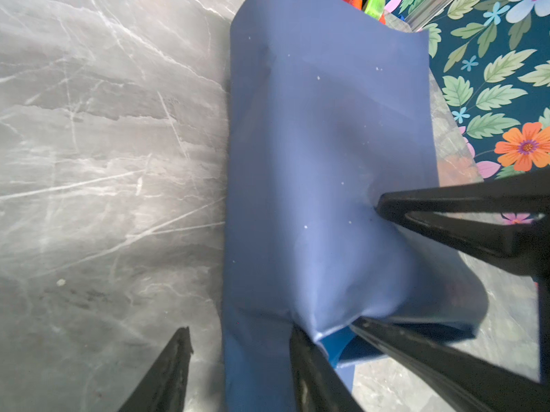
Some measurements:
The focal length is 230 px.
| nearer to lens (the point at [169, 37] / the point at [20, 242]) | point at [20, 242] |
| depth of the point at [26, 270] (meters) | 0.091 |
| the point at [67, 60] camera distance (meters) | 0.128 |
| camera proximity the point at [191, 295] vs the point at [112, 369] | point at [112, 369] |
